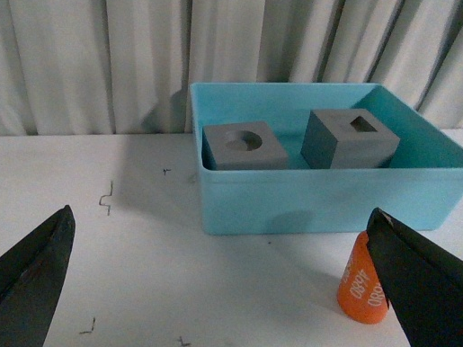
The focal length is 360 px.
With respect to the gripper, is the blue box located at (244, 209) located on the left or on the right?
Right.
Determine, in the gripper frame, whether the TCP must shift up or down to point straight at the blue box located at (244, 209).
Down.
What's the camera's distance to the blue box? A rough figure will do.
41 cm.
